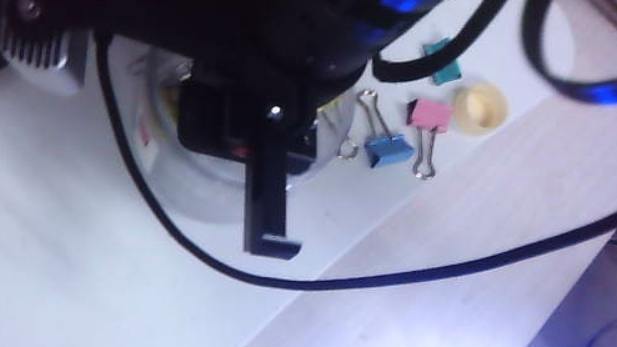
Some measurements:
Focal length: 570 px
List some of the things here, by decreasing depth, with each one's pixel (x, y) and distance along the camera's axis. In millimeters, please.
- beige tape roll: [481, 109], 377 mm
- pink binder clip: [434, 116], 360 mm
- blue binder clip: [391, 149], 344 mm

